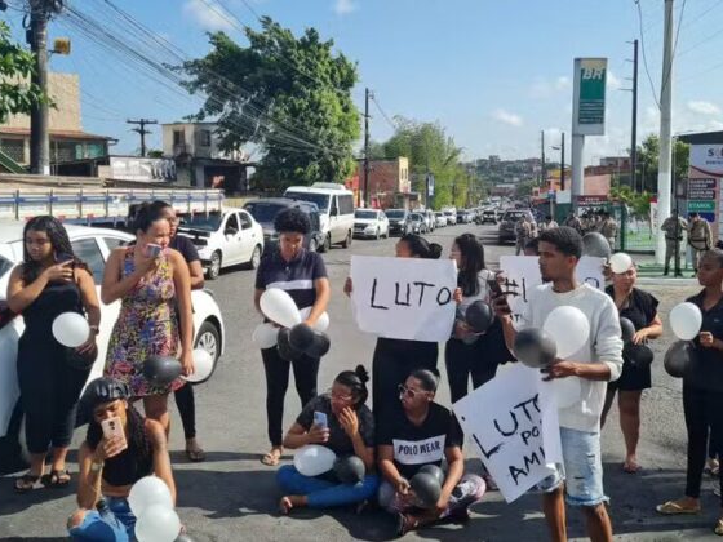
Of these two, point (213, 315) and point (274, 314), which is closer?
point (274, 314)

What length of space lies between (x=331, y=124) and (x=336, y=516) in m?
42.2

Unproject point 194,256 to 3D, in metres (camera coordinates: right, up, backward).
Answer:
(-1.12, 0.10, -5.64)

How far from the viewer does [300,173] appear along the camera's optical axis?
4566cm

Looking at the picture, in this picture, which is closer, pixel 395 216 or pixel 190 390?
pixel 190 390

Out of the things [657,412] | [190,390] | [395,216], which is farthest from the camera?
[395,216]

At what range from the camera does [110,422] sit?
3.91 meters

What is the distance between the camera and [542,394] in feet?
12.0

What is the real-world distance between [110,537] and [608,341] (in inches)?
100

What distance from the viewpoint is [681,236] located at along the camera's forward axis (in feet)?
61.3

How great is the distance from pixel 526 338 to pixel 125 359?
93.1 inches

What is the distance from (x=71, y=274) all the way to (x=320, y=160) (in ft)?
136

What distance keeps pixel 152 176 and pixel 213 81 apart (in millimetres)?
9023

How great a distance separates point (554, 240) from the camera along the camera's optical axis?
3.68 m

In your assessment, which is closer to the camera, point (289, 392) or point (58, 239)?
point (58, 239)

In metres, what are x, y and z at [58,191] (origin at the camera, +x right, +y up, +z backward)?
(-4.39, 1.15, -12.24)

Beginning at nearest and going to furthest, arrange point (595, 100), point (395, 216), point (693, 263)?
point (693, 263) → point (595, 100) → point (395, 216)

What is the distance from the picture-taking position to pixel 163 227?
464cm

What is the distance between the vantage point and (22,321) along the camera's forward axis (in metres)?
5.18

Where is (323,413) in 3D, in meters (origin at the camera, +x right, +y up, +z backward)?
(-0.23, -0.87, -5.07)

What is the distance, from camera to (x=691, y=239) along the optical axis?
18269 millimetres

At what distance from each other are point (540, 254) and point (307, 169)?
139 feet

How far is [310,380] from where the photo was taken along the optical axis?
570 centimetres
